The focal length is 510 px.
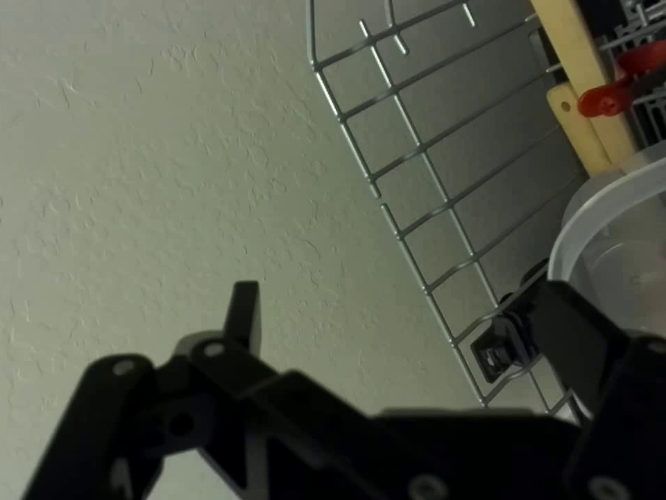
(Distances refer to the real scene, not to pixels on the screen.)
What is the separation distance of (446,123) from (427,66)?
55 millimetres

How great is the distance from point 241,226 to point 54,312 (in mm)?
148

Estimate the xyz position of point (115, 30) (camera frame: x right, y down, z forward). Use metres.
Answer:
(-0.160, -0.161, 0.366)

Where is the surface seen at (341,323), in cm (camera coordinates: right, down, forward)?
(0.7, 6.4, 44.3)

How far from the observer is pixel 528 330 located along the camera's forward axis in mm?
351

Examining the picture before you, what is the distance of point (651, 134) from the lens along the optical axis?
0.34m

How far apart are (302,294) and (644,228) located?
24.6 centimetres

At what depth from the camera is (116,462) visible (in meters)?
0.08

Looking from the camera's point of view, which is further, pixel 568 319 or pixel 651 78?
pixel 651 78

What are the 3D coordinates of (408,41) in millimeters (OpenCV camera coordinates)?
(68, -190, 468)

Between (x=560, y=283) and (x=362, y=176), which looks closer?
(x=560, y=283)

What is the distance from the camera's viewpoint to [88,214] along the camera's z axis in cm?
35.0

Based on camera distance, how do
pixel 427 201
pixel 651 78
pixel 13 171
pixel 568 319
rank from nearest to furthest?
pixel 568 319
pixel 651 78
pixel 13 171
pixel 427 201

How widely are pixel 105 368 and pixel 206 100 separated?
0.33 m

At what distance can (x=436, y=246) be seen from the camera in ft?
1.62

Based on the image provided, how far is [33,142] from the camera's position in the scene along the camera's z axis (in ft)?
1.10

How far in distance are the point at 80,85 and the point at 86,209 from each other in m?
0.09

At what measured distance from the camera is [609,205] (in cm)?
20.8

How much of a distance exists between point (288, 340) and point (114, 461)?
1.111ft

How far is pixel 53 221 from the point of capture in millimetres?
338

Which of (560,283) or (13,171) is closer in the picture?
(560,283)

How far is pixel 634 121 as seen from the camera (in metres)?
0.34

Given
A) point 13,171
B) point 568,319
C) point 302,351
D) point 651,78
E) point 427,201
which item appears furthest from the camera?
point 427,201
